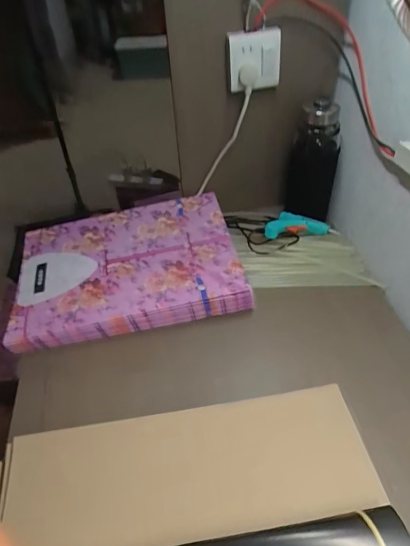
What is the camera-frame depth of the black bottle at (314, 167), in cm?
77.2
